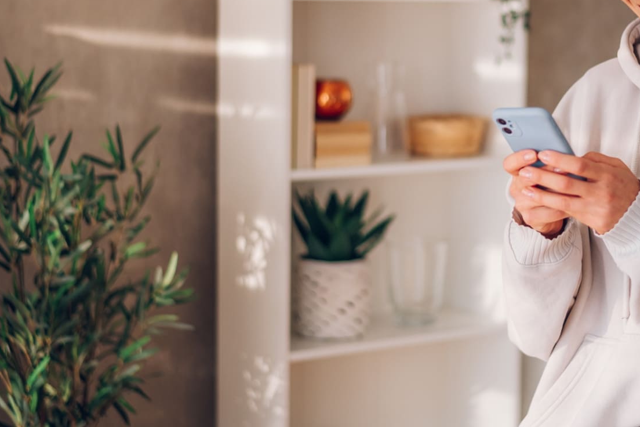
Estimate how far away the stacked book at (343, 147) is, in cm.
284.0
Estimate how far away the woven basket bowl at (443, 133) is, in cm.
305.5
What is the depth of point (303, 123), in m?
2.77
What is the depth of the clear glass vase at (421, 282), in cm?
298.0
